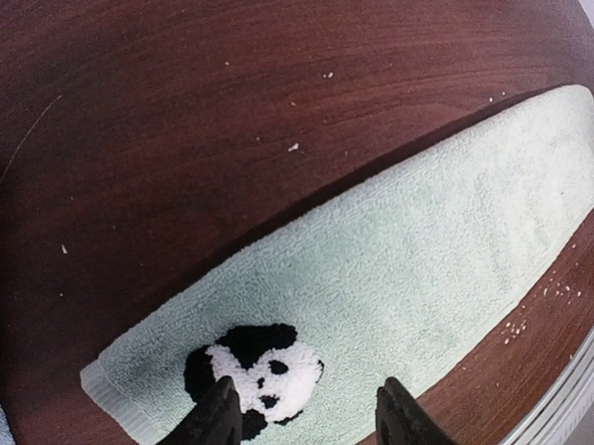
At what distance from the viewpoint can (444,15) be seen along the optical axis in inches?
7.14

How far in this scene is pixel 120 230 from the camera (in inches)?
4.89

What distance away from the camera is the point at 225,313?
0.130m

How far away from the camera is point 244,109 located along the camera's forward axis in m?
0.141

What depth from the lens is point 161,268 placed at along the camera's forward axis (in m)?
0.129

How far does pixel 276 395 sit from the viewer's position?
129 mm

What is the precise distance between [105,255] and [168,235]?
32mm

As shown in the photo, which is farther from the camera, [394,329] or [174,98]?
[394,329]

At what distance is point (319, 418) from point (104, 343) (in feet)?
0.371

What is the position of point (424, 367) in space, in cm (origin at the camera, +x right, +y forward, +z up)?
(7.0, 16.2, -8.0)

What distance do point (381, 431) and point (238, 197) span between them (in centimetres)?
11.1

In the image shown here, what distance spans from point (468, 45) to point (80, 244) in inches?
11.01

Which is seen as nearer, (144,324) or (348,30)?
(144,324)

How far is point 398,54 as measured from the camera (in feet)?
0.547

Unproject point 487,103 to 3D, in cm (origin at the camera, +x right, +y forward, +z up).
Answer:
(13.4, 18.9, 9.4)

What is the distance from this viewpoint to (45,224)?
0.113m

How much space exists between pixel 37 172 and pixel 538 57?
0.408 metres

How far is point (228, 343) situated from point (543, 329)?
255 mm

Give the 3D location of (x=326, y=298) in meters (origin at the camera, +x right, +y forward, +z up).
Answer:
(0.010, 0.142, -0.031)

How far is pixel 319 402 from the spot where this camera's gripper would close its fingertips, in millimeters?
58

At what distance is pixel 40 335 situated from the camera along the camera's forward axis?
110 mm

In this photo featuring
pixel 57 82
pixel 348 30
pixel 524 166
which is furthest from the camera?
pixel 524 166

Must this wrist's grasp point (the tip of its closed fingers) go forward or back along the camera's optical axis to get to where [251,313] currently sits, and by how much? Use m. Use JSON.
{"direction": "forward", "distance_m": 0.039}

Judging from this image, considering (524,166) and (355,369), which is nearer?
(355,369)

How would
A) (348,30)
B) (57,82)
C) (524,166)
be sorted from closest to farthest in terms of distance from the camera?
(57,82)
(348,30)
(524,166)

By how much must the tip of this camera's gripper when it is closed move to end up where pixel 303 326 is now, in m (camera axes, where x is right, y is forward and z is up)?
(-0.002, 0.045, 0.009)

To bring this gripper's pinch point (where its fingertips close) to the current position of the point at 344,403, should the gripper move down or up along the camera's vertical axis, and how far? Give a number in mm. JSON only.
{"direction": "down", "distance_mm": 36}
